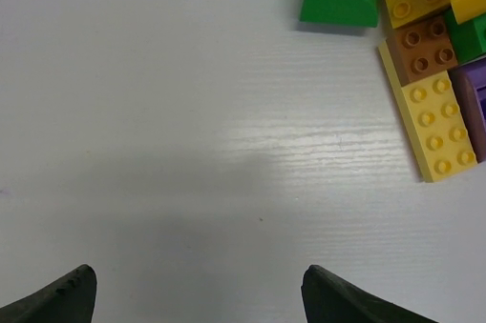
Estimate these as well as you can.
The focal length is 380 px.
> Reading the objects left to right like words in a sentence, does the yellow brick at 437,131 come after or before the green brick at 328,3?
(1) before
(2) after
2
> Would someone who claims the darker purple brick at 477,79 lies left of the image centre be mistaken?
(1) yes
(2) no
1
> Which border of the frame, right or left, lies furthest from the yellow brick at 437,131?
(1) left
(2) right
1
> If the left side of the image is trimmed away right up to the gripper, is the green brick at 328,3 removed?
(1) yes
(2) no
2
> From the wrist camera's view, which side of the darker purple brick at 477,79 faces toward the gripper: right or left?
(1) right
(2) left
2
